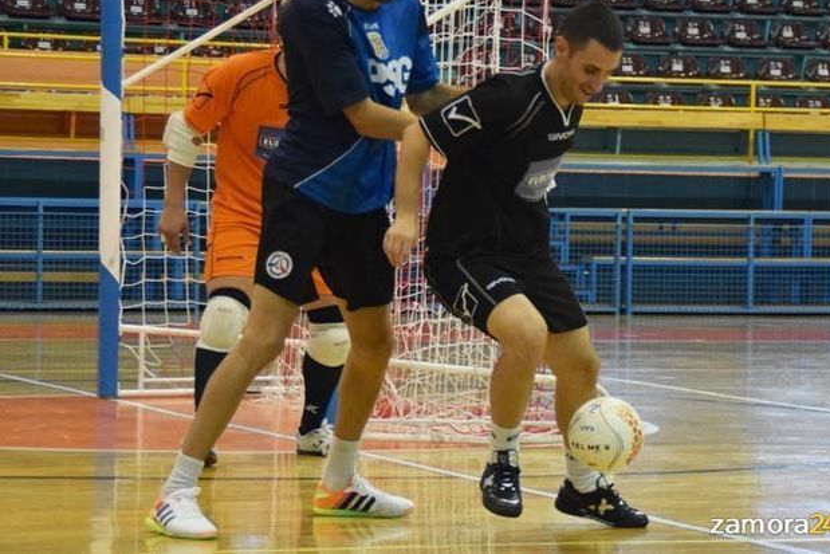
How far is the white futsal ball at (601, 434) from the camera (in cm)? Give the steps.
Endpoints: (567, 435), (644, 435)
Physical size ≈ 22.9 cm
Apparent size = 644 - 567 = 77 px
Focal length ≈ 1620 px
Depth = focal length · physical size / apparent size = 1620 · 22.9 / 77 = 481.8 cm
